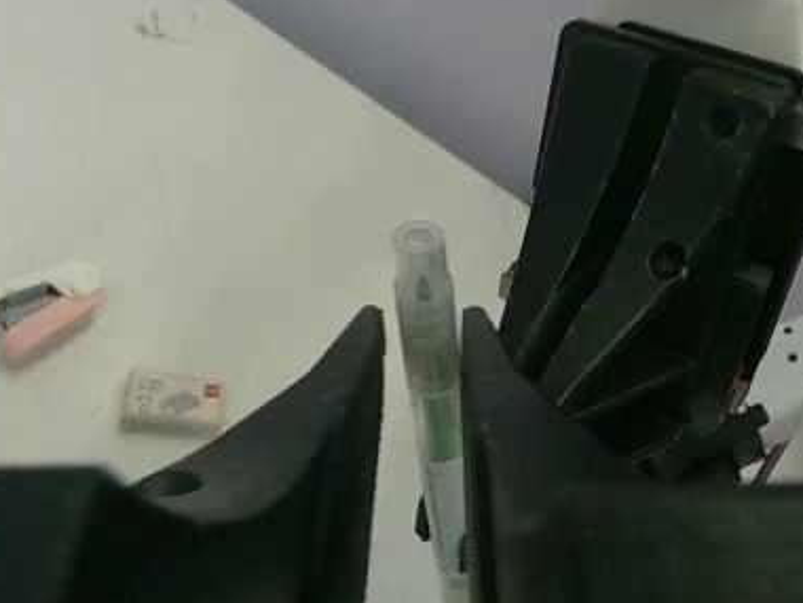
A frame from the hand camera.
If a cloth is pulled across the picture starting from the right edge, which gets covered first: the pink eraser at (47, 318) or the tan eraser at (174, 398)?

the tan eraser

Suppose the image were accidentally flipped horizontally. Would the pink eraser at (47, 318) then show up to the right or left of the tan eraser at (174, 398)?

right

